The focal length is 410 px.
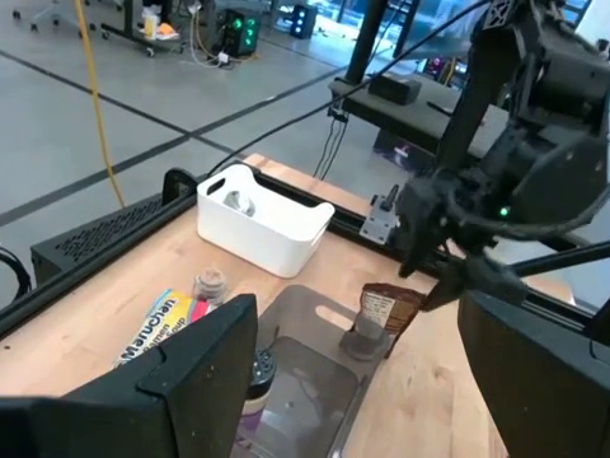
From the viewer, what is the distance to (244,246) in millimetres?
626

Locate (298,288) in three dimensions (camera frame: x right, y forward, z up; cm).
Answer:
(-0.8, 49.9, -7.2)

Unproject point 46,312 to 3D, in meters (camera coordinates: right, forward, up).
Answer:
(-0.297, 0.477, -0.096)

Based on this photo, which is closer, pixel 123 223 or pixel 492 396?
pixel 492 396

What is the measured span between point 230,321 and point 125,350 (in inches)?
15.30

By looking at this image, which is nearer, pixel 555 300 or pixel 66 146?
pixel 555 300

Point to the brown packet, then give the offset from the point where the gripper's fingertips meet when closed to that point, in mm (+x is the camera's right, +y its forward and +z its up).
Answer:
(390, 309), offset (91, 386, -78)

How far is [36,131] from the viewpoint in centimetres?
243.9

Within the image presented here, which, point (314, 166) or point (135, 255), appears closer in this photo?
point (135, 255)

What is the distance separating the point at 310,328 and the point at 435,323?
226 millimetres

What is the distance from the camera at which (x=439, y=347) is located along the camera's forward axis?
0.59 meters

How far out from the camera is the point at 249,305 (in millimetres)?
98

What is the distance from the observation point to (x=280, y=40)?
542.1cm

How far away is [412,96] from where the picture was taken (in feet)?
3.66

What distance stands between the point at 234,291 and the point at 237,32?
459.4 cm

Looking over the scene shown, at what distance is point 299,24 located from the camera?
5.18 meters

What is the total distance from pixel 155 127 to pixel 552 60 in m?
2.87

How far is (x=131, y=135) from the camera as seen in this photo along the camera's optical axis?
2.69 metres
